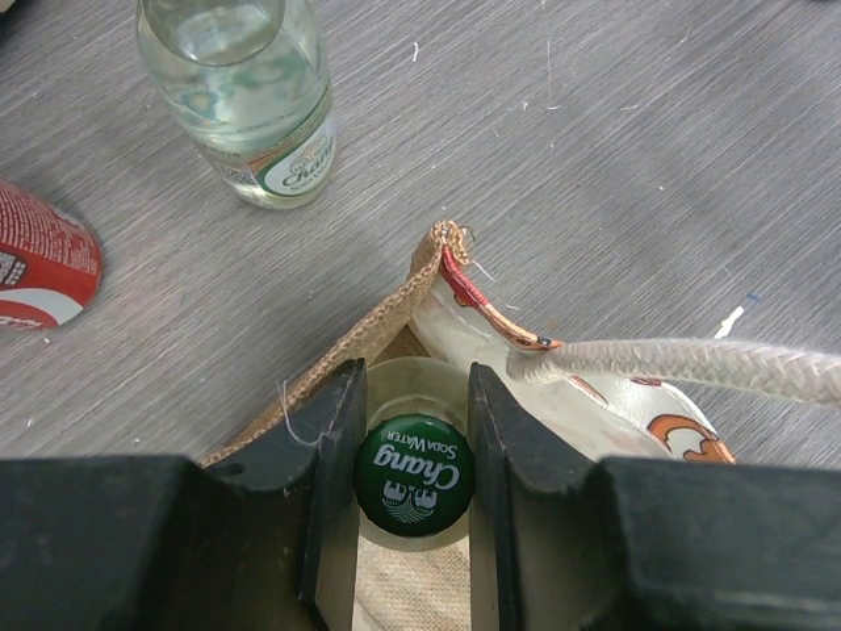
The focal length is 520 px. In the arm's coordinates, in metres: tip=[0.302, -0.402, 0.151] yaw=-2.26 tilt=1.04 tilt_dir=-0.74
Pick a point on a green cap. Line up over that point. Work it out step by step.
Green cap: at (413, 472)
Going straight down, the gripper lands at: (412, 376)
Gap right in the picture ≈ -0.003 m
Gap up in the picture ≈ -0.022 m
Picture right, in the arm's axes = (cos(yaw), sin(yaw)) = (cos(-2.26), sin(-2.26)) = (-0.636, -0.772)
Picture up, in the arm's axes = (-sin(yaw), cos(yaw)) = (0.772, -0.636)
Move = gap right * picture right + gap up * picture up = -0.003 * (-0.636, -0.772) + (-0.022) * (0.772, -0.636) = (-0.015, 0.016) m
New position = tip + move = (0.302, -0.402) + (-0.015, 0.016) = (0.287, -0.386) m
Length of the move = sqrt((-0.015)^2 + 0.016^2) = 0.022 m
Lined up already (within 0.02 m)? 0.022 >= 0.02, so no
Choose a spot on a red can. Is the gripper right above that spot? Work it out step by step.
Red can: at (50, 259)
Going straight down, the gripper lands at: (412, 376)
Gap right in the picture ≈ -0.151 m
Gap up in the picture ≈ 0.052 m
Picture right, in the arm's axes = (cos(yaw), sin(yaw)) = (cos(-2.26), sin(-2.26)) = (-0.636, -0.772)
Picture up, in the arm's axes = (-sin(yaw), cos(yaw)) = (0.772, -0.636)
Move = gap right * picture right + gap up * picture up = -0.151 * (-0.636, -0.772) + 0.052 * (0.772, -0.636) = (0.136, 0.083) m
New position = tip + move = (0.302, -0.402) + (0.136, 0.083) = (0.438, -0.319) m
Length of the move = sqrt(0.136^2 + 0.083^2) = 0.159 m
Lined up (within 0.02 m)? 0.159 >= 0.02, so no
